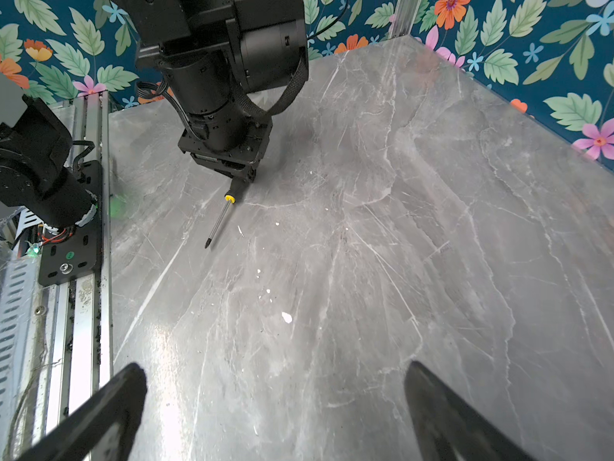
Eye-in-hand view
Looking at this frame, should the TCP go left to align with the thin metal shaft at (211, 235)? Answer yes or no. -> yes
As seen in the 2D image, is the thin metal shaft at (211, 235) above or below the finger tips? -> above
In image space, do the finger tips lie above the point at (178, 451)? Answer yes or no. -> yes
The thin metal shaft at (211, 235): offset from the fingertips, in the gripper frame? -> left: 7.5 cm, then down: 8.2 cm, then forward: 24.5 cm
